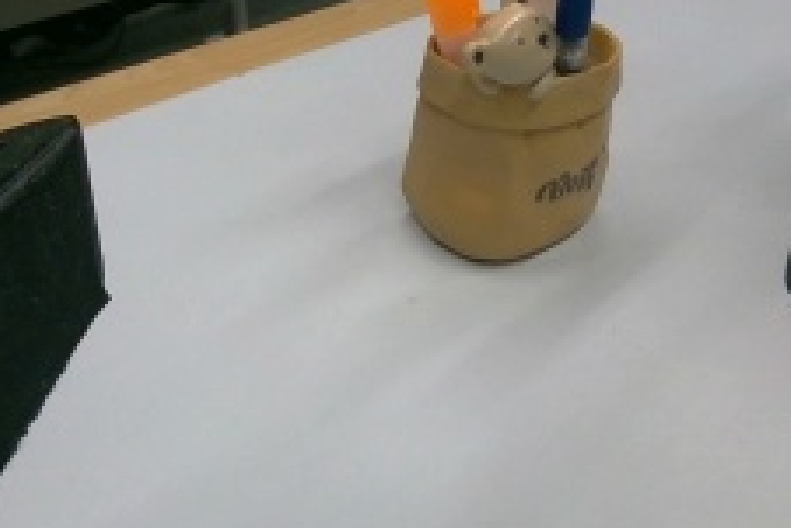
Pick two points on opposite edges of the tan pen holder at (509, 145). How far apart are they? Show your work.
True size ≈ 7.7 cm
Opposite edges: (415, 123), (608, 154)
Size in the image = √((608 - 415)² + (154 - 123)²) = 195 px
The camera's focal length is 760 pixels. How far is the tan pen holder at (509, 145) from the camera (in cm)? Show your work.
Depth = focal length × true size / size in the image = 760 × 7.7 / 195 = 30.0 cm
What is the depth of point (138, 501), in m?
0.218
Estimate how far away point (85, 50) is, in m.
2.083
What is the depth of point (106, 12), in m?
2.157
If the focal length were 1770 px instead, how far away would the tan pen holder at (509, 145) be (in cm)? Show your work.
Depth = focal length × true size / size in the image = 1770 × 7.7 / 195 = 69.9 cm
